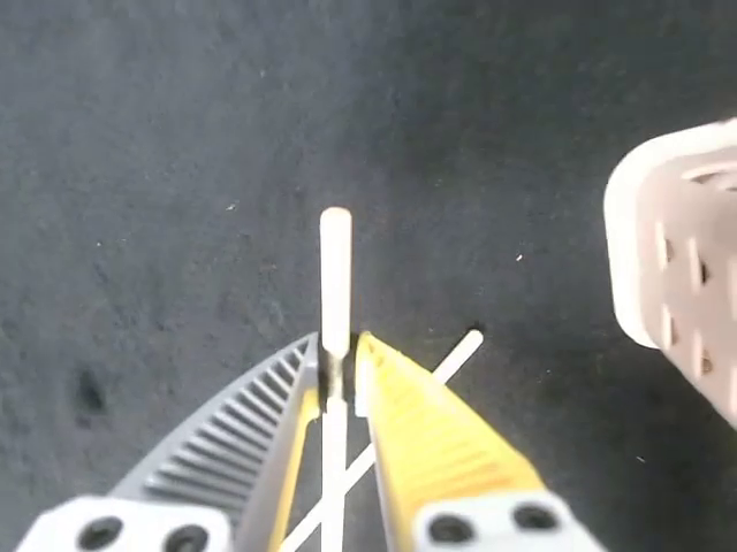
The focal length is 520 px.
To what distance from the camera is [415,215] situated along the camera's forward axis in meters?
0.162

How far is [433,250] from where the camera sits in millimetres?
167

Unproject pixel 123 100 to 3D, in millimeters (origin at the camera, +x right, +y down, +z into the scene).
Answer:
(-70, -51, 149)

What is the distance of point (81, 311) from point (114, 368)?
2.5 centimetres

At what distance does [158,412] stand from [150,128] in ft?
0.347

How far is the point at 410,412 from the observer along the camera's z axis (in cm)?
10.7

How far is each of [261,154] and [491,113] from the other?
6.8cm

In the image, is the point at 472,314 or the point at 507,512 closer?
the point at 507,512

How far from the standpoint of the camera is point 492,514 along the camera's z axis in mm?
76

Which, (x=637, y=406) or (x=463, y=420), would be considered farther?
(x=637, y=406)

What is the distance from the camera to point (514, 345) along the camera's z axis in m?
0.182

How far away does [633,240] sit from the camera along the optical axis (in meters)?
0.166

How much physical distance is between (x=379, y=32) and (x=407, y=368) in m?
0.088

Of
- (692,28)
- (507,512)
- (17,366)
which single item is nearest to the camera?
(507,512)

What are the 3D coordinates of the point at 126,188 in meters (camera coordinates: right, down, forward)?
(-0.075, -0.028, 0.161)

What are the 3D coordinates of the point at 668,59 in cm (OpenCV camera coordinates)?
(8.1, -6.0, 14.1)

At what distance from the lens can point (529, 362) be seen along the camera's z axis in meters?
0.185

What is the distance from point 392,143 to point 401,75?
0.019 metres

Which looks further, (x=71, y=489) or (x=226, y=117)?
(x=71, y=489)

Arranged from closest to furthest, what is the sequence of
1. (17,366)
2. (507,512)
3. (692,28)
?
(507,512) → (692,28) → (17,366)

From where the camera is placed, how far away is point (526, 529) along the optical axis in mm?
76

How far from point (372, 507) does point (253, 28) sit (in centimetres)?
18.1

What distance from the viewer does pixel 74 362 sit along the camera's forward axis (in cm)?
18.8
